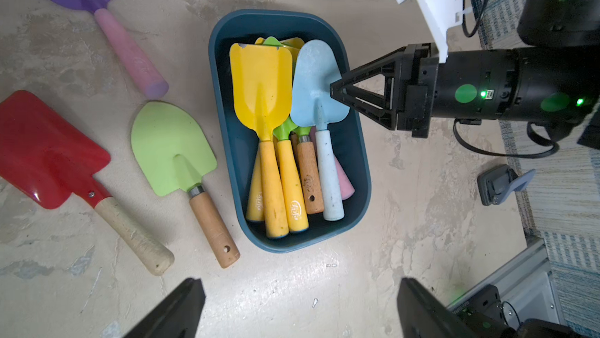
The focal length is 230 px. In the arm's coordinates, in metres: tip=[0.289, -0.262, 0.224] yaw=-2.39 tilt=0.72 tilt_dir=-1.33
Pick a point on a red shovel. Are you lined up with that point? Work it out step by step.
Red shovel: at (35, 149)
Going straight down, the gripper lands at: (244, 236)
Offset right in the image ≈ -0.180 m
Offset up in the image ≈ 0.077 m
Image right, in the arm's axes = (cos(yaw), sin(yaw)) = (cos(-2.39), sin(-2.39)) = (-0.731, -0.683)
Image up, in the arm's axes = (-sin(yaw), cos(yaw)) = (0.683, -0.731)
Move = offset right * image right + offset up * image up = -0.180 * (-0.731, -0.683) + 0.077 * (0.683, -0.731) = (0.184, 0.067) m
Goal = tip + move = (0.289, -0.262) + (0.184, 0.067) = (0.473, -0.195) m
Distance to move = sqrt(0.184^2 + 0.067^2) = 0.196 m
Lined up (within 0.02 m)? 0.196 >= 0.02, so no
